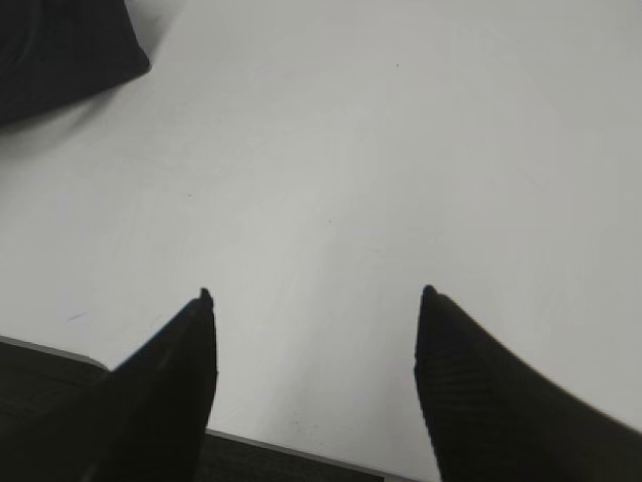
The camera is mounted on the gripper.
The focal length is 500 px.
Which of the spot at x=430, y=377 and the spot at x=188, y=286 is at the greater distance from the camera? spot at x=188, y=286
Any idea how far the spot at x=541, y=36 is from the spot at x=145, y=311 in centimetres? Leave out the unit. 50.6
what depth is the spot at x=138, y=448 at
(Unit: centimetres) Leave out the unit. 7.1
Camera-to-spot at x=112, y=439 range in centimetres? Leave out the unit. 6.7
So how far is the spot at x=430, y=377 from the spot at x=138, y=448 in centimetres? Leave out the unit. 6.3
Find which of the spot at x=77, y=26 and the spot at x=145, y=311 lies farther from the camera. spot at x=77, y=26
What's the range from the camera to the spot at x=541, y=36 in centimetres? Leave out the unit. 56.2
